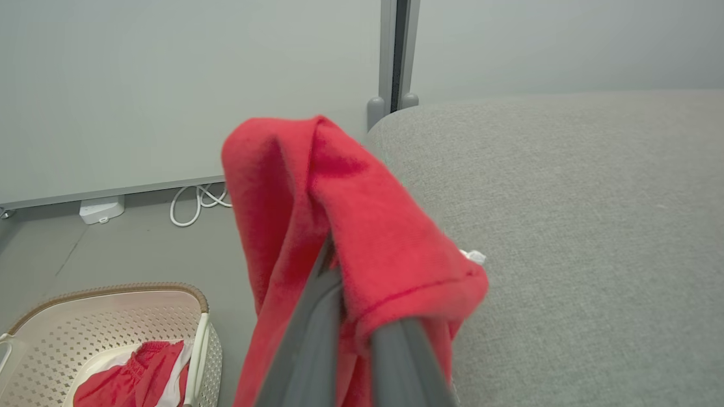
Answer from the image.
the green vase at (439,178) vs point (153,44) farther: not in frame
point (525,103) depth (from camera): 42.6 cm
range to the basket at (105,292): 45.0 cm
